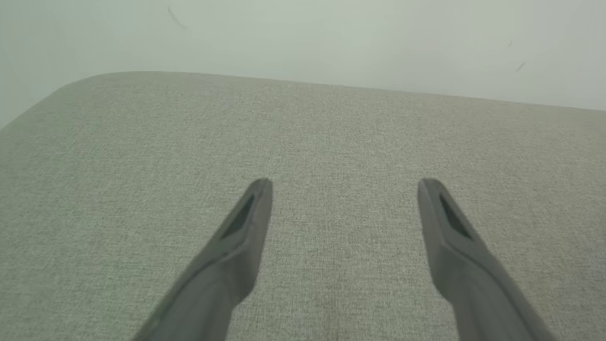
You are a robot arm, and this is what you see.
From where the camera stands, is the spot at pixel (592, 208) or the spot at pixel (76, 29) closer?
The spot at pixel (592, 208)
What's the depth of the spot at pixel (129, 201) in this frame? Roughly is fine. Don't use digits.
Twenty-seven centimetres
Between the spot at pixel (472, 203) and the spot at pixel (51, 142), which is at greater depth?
The spot at pixel (51, 142)
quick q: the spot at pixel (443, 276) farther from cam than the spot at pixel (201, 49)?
Nope
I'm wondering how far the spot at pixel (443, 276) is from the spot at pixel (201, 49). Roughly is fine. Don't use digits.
Fifty-nine centimetres
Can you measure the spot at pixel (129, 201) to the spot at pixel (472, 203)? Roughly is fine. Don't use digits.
Twenty-five centimetres
